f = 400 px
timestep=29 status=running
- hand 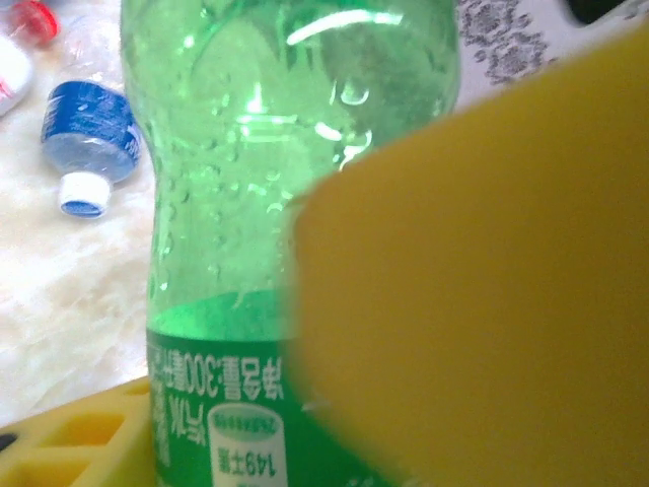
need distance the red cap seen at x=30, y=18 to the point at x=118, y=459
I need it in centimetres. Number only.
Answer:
38.6
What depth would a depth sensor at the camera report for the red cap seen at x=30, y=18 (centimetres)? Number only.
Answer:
31.5
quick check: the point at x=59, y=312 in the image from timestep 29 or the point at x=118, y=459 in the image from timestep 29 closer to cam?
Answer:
point at x=118, y=459 in the image from timestep 29
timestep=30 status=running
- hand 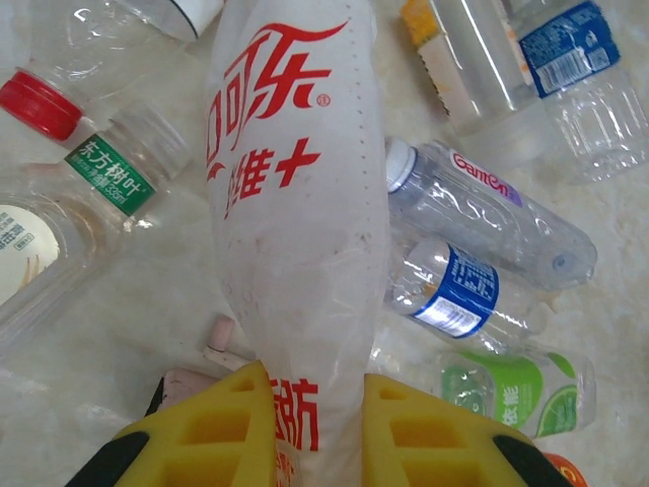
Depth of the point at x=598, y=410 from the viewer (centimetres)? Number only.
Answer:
36.6
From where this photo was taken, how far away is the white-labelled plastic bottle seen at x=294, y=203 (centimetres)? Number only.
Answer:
7.9
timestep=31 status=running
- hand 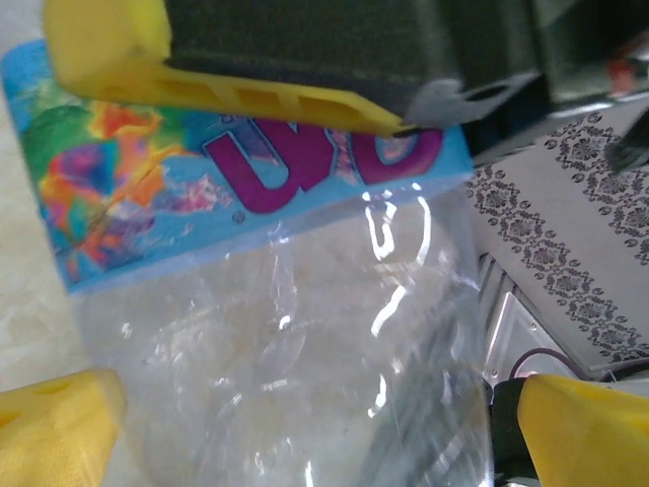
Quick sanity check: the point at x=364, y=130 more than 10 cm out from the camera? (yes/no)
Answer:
No.
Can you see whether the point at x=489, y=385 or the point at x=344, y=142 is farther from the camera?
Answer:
point at x=489, y=385
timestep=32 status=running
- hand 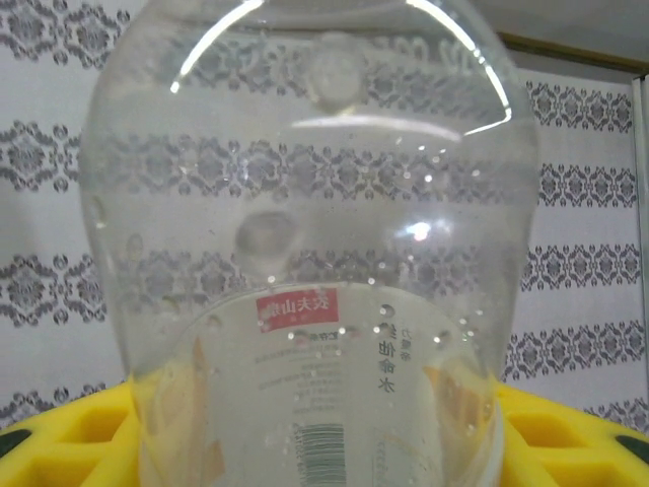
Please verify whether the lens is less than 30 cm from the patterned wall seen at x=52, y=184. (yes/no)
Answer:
No.
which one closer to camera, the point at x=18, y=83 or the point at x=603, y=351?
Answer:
point at x=18, y=83
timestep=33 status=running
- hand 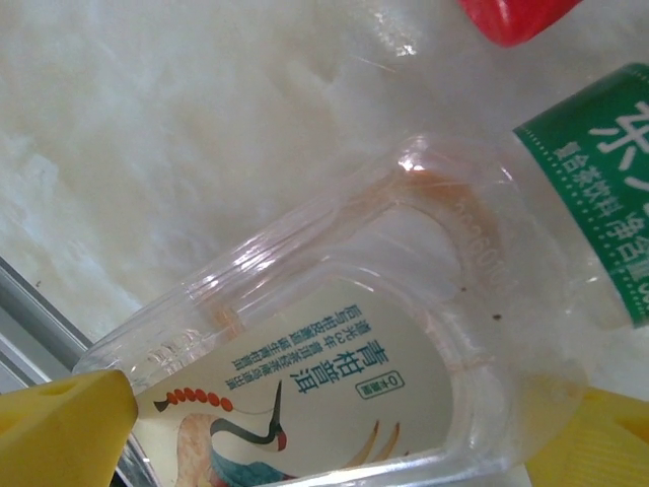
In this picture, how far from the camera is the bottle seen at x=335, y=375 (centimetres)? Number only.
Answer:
7.4
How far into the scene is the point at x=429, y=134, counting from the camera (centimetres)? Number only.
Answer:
10.2
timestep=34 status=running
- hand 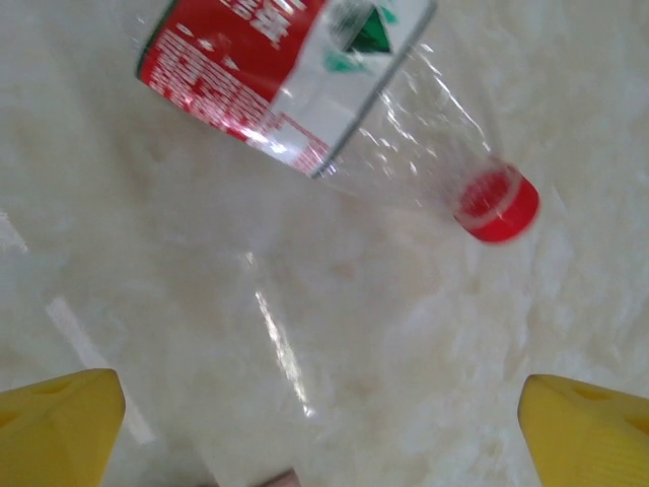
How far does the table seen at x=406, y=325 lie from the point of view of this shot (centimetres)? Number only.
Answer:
21.2
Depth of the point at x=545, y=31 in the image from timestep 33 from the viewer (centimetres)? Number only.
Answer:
8.7
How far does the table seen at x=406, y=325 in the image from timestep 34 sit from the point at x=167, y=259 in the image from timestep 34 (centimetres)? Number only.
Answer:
12.4
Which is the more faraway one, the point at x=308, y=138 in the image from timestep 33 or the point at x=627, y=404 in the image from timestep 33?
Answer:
point at x=308, y=138 in the image from timestep 33
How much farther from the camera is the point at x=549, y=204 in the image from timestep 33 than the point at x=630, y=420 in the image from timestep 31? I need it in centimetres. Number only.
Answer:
2.9
